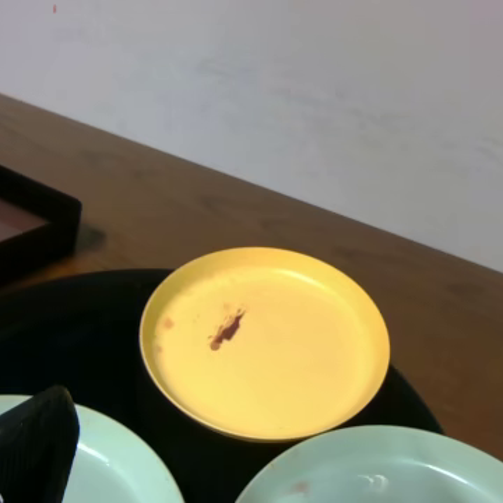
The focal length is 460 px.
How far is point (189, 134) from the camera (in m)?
0.68
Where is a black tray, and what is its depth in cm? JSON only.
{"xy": [46, 336], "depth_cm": 32.7}
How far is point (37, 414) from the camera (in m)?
0.08
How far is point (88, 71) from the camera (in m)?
0.70
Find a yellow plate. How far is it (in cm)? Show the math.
Pixel: (267, 341)
Edge pixels: (141, 343), (387, 343)
Size in pixels = 387 − 141 = 246 px
Real size ≈ 18.2 cm
Depth = focal length × real size ÷ size in pixels = 460 × 18.2 ÷ 246 = 34.0 cm
